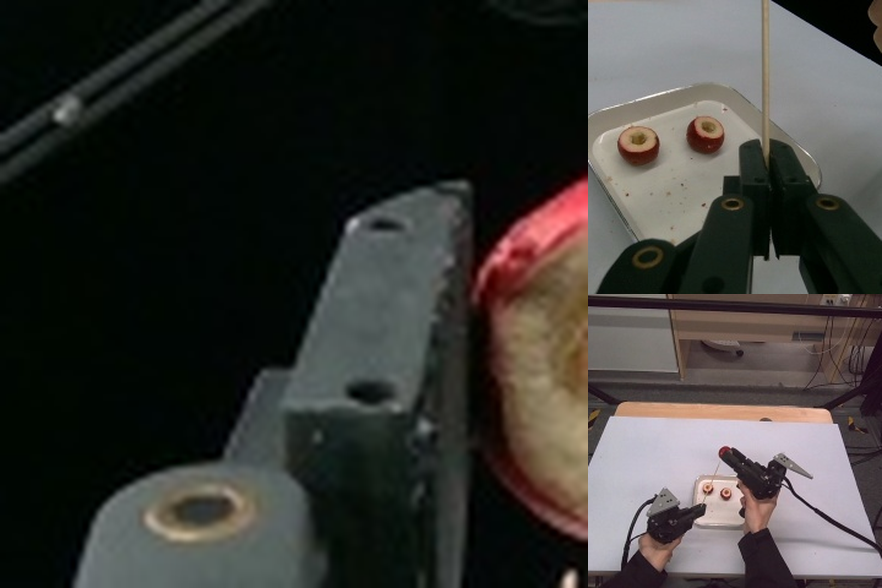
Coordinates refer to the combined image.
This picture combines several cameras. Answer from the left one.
The spot at pixel column 421, row 63 lies at roughly 5 feet from the camera.
The image puts the spot at pixel column 20, row 330 at a depth of 4 feet.
Measured from the camera, the closer of the spot at pixel column 202, row 221 and the spot at pixel column 257, row 585 is the spot at pixel column 257, row 585.
Of the spot at pixel column 9, row 524 and the spot at pixel column 530, row 148, nearest the camera position is the spot at pixel column 9, row 524.
The distance from the spot at pixel column 9, row 524 to the spot at pixel column 257, row 585 is 4 feet.
